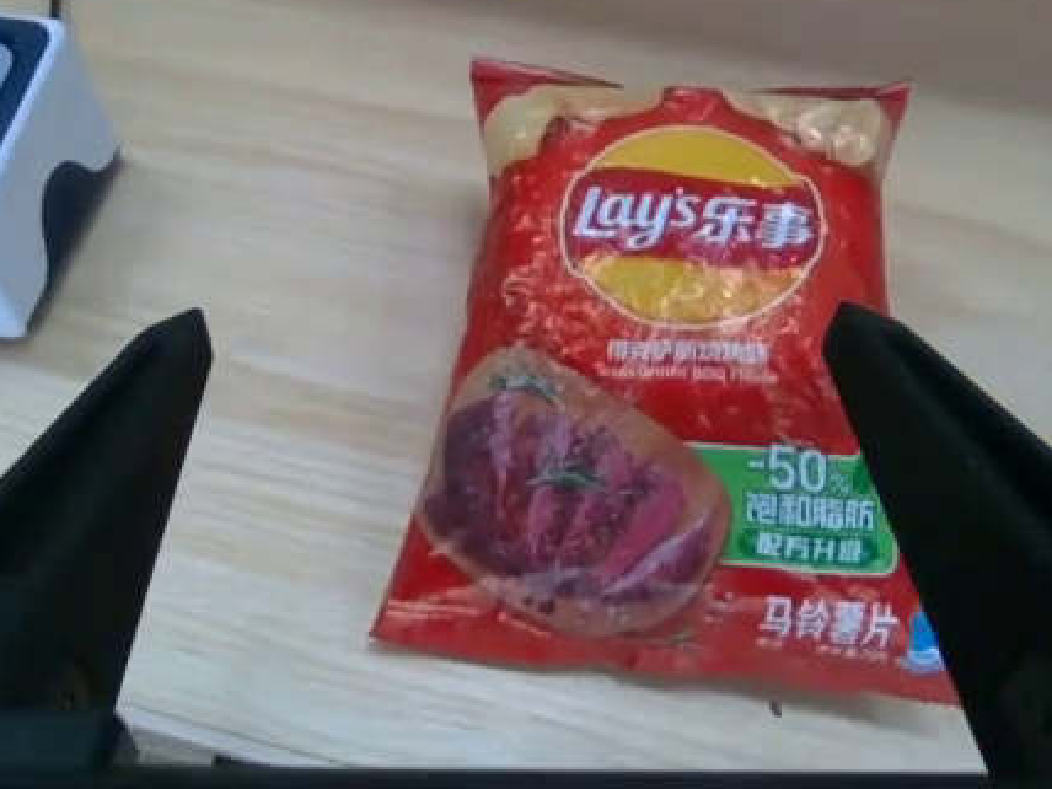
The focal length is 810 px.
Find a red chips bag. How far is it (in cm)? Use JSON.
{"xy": [650, 537], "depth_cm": 24.2}
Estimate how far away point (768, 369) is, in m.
0.244
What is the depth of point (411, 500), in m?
0.299
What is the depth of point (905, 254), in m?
0.372
